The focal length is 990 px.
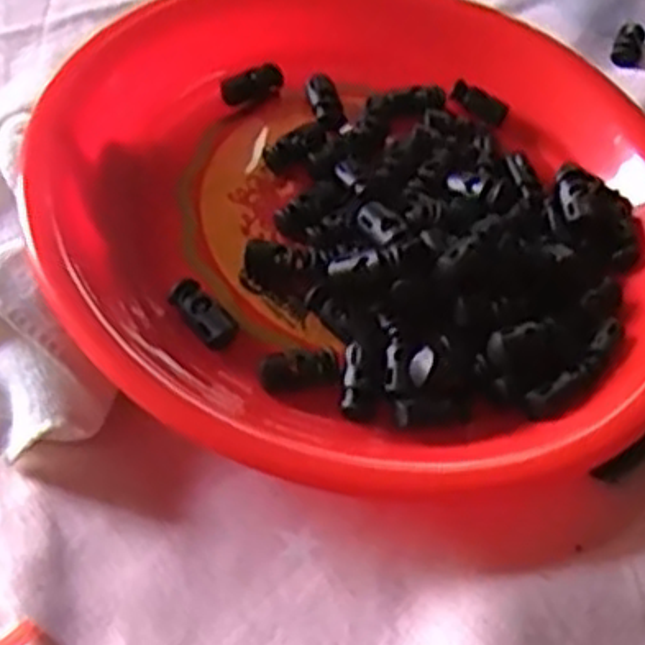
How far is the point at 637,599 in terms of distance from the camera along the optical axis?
31.2cm

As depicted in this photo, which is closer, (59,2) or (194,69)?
(194,69)

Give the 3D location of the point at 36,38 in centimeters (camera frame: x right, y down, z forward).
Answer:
(-13.6, -13.6, 47.5)

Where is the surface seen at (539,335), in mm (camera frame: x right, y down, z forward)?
(78, 5, 354)

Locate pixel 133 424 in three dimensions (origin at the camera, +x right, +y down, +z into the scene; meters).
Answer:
(-0.064, 0.035, 0.337)

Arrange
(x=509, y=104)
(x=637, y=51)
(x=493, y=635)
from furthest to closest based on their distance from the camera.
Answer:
(x=637, y=51), (x=509, y=104), (x=493, y=635)

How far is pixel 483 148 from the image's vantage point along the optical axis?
1.366ft

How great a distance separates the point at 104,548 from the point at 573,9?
0.361 m

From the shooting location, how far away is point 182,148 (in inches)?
15.94

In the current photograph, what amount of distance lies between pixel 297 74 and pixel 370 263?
123 millimetres

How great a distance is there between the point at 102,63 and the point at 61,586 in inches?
8.13

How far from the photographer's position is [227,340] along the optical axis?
0.347 meters

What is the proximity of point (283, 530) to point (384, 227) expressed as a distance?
0.118m

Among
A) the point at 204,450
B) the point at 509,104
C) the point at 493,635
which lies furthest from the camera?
the point at 509,104

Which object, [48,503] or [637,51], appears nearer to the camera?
[48,503]

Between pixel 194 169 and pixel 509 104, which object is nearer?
pixel 194 169

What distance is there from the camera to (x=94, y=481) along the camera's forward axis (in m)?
0.330

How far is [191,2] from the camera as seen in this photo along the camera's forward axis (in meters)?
0.421

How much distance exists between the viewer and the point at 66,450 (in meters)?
0.332

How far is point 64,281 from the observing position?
33.4 centimetres

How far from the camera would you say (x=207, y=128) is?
413mm

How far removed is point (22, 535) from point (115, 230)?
4.39 inches

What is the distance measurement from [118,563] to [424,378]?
0.384ft
